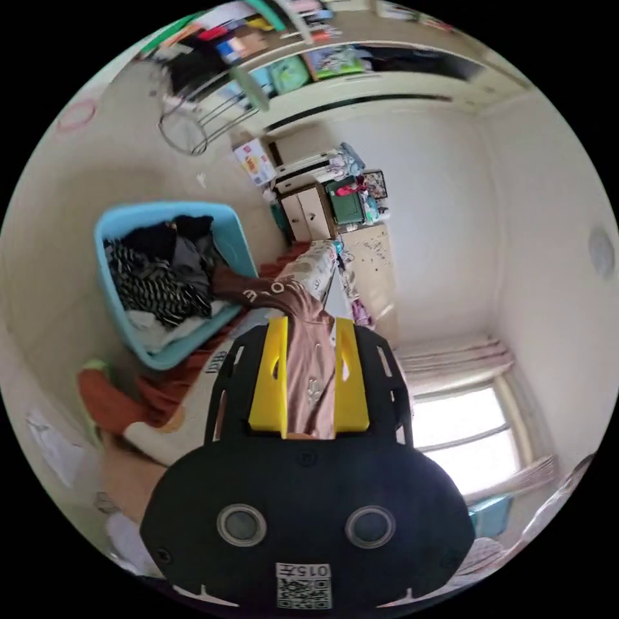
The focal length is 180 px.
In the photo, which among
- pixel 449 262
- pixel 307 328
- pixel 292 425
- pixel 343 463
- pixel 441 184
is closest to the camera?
pixel 343 463

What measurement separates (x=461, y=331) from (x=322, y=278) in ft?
9.543

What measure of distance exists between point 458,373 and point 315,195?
9.171 ft

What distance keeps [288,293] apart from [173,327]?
0.390 m

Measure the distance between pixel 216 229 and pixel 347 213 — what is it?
4.850 ft

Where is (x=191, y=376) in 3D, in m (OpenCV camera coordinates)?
(-0.273, 0.139, 0.346)

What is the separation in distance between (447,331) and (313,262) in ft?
9.126

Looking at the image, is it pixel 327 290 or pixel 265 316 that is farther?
pixel 327 290

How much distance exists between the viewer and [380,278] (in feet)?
7.444

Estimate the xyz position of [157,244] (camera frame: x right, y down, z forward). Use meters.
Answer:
(-0.442, -0.205, 0.381)

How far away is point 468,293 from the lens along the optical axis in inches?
82.21

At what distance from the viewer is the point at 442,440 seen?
5.153 ft

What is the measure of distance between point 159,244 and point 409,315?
2909mm

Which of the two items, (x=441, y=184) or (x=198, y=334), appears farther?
(x=441, y=184)

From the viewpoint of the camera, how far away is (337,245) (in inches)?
64.05

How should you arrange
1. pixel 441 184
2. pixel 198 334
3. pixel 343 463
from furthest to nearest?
pixel 441 184
pixel 198 334
pixel 343 463

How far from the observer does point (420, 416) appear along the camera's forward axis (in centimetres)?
199.5

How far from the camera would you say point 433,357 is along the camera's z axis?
2.301 m

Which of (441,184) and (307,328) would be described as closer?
(307,328)

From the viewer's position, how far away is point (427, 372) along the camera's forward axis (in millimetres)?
2161

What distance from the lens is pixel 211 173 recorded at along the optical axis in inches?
31.60

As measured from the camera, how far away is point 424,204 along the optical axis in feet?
5.557

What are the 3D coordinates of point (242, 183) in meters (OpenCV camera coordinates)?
(-0.530, -1.023, 1.124)
